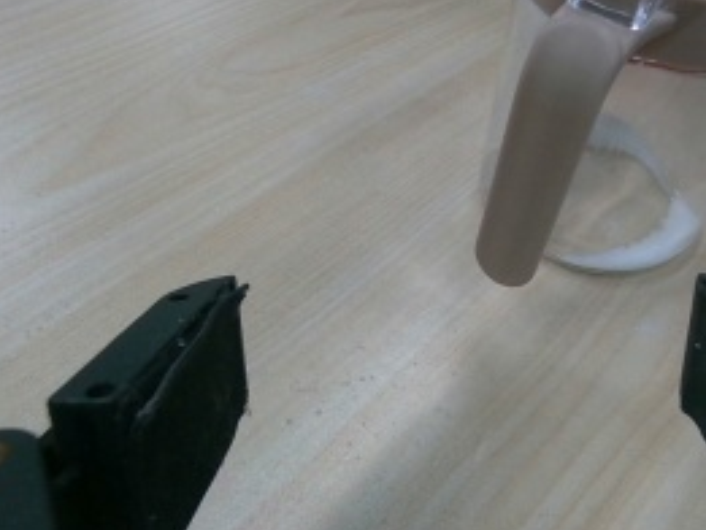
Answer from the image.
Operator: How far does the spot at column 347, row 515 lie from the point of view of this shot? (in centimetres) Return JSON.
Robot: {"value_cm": 14.0}
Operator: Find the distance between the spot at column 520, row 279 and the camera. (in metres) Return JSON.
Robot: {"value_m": 0.152}
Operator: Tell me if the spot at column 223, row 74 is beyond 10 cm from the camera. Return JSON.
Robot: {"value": true}
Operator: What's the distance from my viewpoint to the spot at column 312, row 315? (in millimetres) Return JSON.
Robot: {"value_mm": 177}
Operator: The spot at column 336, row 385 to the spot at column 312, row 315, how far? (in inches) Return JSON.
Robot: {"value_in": 1.0}
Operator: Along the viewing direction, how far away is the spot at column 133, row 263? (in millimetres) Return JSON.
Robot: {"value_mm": 188}
